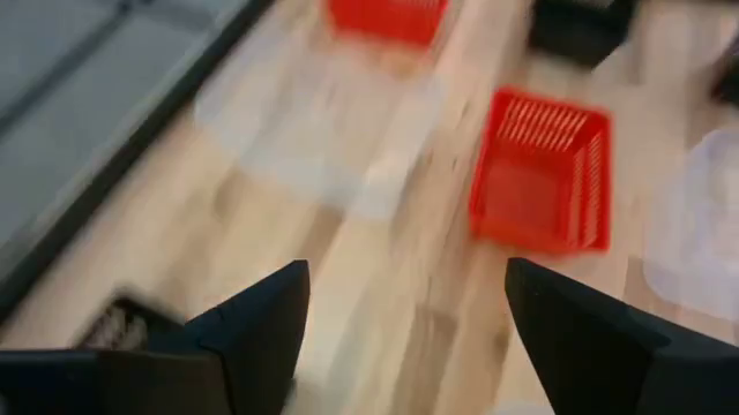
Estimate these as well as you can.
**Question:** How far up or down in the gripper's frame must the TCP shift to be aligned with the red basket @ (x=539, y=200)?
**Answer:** Move 0.062 meters down.

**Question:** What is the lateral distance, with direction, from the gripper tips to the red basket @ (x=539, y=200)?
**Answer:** I'd say 0.158 meters right.

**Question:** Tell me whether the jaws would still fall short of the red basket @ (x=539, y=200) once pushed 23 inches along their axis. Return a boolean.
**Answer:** False

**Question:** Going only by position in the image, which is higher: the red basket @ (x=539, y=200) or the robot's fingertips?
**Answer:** In the image, the red basket @ (x=539, y=200) appears higher than the robot's fingertips.

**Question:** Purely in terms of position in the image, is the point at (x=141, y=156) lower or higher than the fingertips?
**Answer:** In the image, the point at (x=141, y=156) appears higher than the fingertips.

